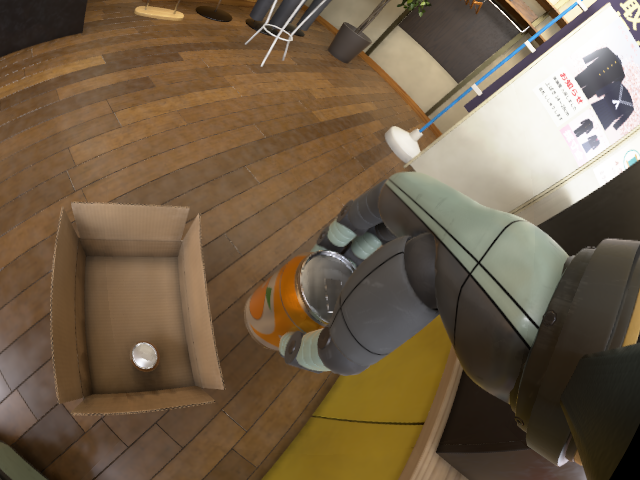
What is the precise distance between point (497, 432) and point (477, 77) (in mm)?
3032

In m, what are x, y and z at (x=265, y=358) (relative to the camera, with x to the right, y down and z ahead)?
(-0.149, 0.325, 0.692)

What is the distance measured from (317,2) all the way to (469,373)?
2.673m

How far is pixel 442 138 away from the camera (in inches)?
59.22

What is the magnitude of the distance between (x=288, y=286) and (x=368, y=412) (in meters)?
0.534

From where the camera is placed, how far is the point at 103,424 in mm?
375

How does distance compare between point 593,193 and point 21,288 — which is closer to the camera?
point 21,288

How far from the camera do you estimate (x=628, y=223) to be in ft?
0.989

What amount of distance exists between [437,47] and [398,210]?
3121 millimetres

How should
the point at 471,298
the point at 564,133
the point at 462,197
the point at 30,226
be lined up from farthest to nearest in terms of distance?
the point at 564,133 > the point at 30,226 > the point at 462,197 > the point at 471,298

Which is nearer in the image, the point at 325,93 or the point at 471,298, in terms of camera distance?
the point at 471,298

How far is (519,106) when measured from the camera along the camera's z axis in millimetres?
1134

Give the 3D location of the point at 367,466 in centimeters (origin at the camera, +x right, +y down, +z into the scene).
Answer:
(8.9, 42.4, 38.3)

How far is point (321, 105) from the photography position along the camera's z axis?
1508mm

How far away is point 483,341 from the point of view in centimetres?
5.9

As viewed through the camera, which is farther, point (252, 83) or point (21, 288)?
point (252, 83)

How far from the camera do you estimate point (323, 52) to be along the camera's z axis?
6.776 feet

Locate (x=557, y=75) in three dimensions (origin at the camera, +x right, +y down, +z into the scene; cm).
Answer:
(131.2, -90.8, 90.0)

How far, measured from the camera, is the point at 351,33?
6.299ft

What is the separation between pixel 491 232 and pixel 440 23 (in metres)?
3.208

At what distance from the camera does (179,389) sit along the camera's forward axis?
48.1 cm

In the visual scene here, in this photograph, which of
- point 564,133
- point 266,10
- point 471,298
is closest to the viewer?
point 471,298

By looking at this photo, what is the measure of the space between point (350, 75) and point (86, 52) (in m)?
2.026
